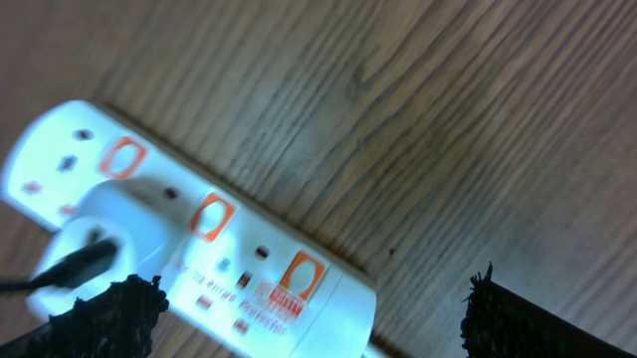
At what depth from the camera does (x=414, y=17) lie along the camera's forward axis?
167 mm

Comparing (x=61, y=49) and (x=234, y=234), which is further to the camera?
(x=61, y=49)

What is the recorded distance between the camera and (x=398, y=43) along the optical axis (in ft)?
0.556

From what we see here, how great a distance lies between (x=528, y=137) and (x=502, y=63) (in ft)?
0.134

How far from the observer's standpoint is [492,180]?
6.77 inches

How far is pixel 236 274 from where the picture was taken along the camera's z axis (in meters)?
0.162

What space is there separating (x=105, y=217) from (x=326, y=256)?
0.338ft

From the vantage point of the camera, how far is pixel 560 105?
16.3cm

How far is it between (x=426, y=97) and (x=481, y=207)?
0.217ft

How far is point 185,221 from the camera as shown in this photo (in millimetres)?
154

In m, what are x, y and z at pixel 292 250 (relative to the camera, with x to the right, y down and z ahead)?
(-0.012, 0.037, 0.164)

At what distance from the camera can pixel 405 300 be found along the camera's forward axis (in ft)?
0.600

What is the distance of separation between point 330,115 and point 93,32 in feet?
0.472

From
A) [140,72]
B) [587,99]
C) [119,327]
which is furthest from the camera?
[140,72]

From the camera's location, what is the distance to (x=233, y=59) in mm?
178

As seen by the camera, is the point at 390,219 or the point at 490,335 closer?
the point at 490,335

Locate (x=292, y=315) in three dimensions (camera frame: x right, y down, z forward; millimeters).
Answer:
(-12, 69, 161)

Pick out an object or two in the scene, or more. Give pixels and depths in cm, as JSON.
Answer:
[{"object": "socket", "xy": [200, 250], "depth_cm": 16.2}]
